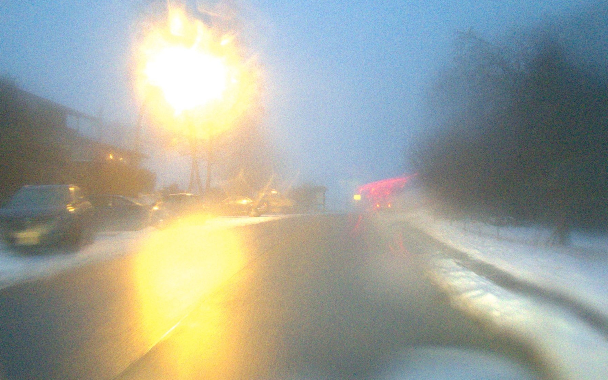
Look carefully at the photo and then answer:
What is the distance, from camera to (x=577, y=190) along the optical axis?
19066mm

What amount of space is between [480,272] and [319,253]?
5118 mm

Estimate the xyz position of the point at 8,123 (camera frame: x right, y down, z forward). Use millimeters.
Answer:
(-14910, -3200, 28177)

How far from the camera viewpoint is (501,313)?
21.2 ft

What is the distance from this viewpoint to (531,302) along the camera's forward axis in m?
6.65

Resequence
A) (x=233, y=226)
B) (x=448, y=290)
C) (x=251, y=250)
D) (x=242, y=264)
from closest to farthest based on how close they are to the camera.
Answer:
(x=448, y=290) < (x=242, y=264) < (x=251, y=250) < (x=233, y=226)

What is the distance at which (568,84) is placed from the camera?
1996cm

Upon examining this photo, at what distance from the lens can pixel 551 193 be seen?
22212 mm

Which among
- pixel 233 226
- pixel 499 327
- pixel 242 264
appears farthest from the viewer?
pixel 233 226

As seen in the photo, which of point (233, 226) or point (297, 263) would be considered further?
point (233, 226)

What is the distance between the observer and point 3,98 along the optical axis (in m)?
27.8

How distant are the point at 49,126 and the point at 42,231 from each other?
1898cm

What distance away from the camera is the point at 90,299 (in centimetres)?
791

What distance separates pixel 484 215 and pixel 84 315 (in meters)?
27.6

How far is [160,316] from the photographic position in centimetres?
686

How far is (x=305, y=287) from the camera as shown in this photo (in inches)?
353

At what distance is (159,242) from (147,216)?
162 inches

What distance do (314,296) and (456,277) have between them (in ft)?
8.35

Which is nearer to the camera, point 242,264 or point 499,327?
point 499,327

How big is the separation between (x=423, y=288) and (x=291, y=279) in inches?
88.8

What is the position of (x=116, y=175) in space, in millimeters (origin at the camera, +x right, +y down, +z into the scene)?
(-9260, -689, 27545)

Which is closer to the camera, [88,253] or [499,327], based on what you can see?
[499,327]

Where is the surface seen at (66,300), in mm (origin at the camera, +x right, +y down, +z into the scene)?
(-3306, 1463, 7788)
